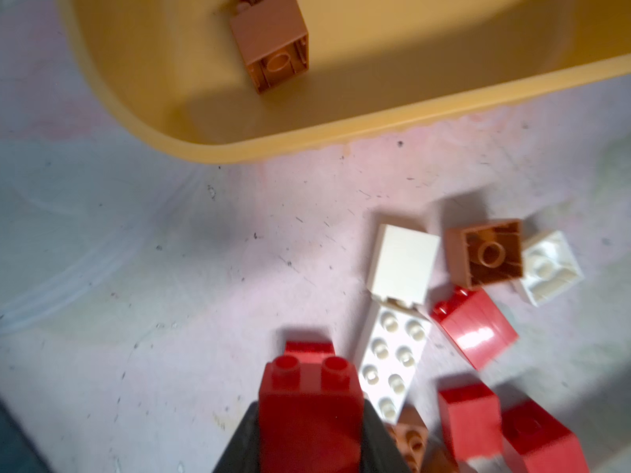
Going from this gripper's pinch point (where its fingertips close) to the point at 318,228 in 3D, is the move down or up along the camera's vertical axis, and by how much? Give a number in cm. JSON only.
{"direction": "up", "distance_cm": 6.0}

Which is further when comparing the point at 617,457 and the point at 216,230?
the point at 617,457

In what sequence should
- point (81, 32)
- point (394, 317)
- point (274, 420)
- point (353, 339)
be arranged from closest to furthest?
point (274, 420), point (81, 32), point (394, 317), point (353, 339)

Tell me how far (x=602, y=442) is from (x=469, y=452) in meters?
0.104

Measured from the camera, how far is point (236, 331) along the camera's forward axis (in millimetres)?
166

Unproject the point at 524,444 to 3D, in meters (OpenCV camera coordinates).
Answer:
(0.126, 0.118, 0.155)

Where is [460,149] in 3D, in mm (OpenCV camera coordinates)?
(85, -47, 160)

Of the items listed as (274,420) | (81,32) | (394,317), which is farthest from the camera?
(394,317)

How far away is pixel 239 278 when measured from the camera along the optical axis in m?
0.164

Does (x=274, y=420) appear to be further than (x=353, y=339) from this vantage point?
No

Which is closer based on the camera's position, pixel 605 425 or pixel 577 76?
pixel 577 76

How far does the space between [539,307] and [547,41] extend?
14.4 cm

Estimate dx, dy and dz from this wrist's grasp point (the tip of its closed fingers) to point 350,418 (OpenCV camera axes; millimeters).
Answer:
(12, -7, -19)

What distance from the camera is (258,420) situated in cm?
7.3

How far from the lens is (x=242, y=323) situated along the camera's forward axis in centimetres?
16.6

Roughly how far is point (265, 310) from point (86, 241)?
117 mm

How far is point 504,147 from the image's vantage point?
0.161 metres

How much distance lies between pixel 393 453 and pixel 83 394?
0.210 m

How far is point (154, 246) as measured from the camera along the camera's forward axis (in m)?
0.161

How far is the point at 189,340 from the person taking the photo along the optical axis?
0.547ft

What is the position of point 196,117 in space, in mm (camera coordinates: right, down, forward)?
(-67, -62, 152)

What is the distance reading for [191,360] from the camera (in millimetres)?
168

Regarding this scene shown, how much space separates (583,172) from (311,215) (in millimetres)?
163

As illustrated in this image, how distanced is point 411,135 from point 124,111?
0.140 metres

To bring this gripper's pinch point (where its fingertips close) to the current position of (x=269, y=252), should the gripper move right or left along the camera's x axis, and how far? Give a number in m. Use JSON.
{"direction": "left", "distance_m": 0.027}

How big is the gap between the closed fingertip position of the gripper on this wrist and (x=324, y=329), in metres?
0.076

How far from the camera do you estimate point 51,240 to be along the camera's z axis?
0.160 metres
